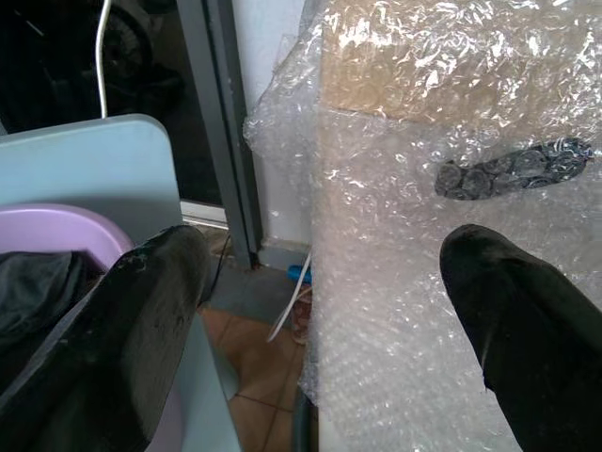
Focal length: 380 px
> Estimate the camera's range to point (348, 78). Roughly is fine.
about 14 centimetres
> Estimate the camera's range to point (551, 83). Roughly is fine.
about 12 centimetres
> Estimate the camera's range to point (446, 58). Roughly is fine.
about 12 centimetres
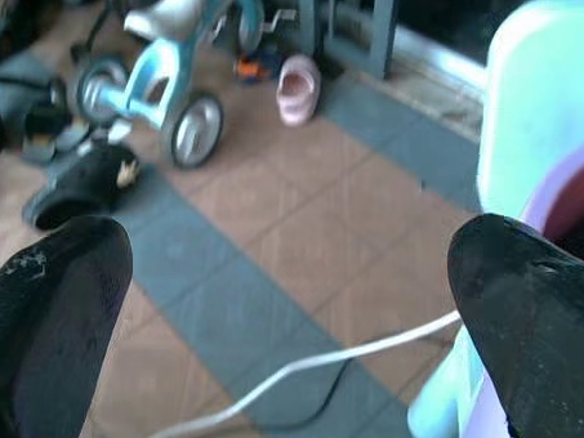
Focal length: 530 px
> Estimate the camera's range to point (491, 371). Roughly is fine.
about 9 centimetres
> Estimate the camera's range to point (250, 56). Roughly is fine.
about 127 centimetres
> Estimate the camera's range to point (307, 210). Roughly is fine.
about 105 centimetres
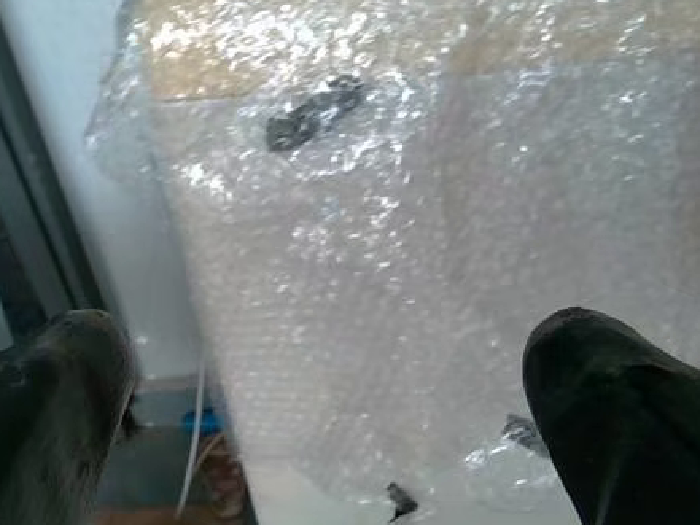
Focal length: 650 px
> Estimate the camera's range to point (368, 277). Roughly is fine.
about 33 centimetres
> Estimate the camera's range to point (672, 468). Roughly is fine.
about 7 centimetres
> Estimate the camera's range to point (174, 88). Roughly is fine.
about 30 centimetres
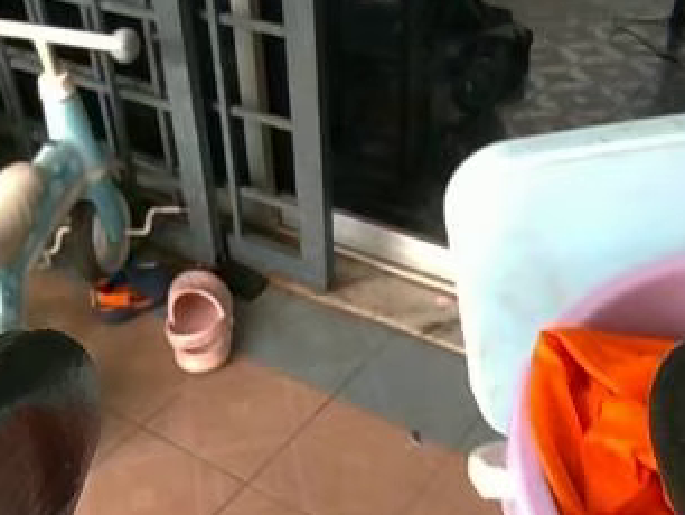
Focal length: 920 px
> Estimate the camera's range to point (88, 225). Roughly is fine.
about 138 centimetres
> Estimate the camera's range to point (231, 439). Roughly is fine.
about 117 centimetres
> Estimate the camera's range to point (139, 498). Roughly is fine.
about 110 centimetres
